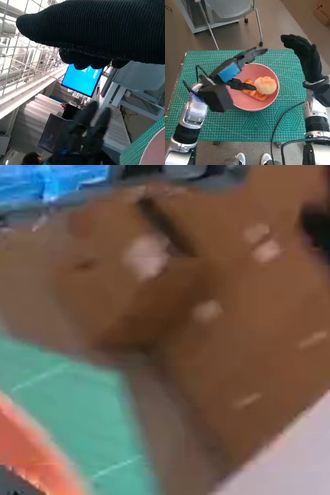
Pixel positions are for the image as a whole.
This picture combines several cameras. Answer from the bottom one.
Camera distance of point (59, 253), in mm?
2117 millimetres
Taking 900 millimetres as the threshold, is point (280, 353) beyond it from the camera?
yes
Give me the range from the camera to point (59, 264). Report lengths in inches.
83 inches
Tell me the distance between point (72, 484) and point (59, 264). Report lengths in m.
1.87 metres
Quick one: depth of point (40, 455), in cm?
29 centimetres
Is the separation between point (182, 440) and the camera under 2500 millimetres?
yes
